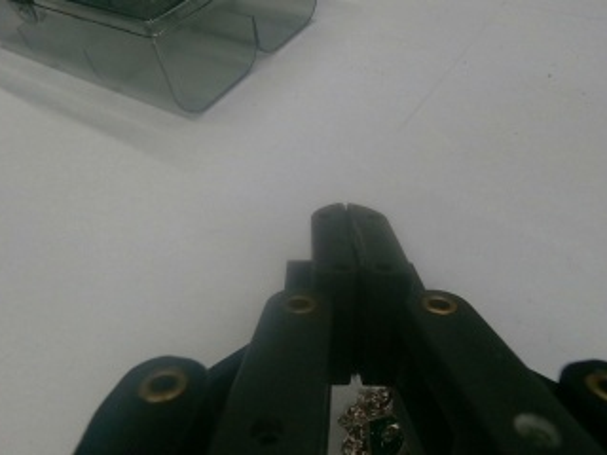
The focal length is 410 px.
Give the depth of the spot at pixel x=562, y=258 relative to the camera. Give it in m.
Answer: Roughly 0.134 metres from the viewpoint.
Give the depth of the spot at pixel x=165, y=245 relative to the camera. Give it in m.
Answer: Roughly 0.153 metres from the viewpoint.
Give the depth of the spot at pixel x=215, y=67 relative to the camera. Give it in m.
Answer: Roughly 0.196 metres from the viewpoint.
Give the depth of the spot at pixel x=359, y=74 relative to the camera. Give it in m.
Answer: Roughly 0.209 metres from the viewpoint.
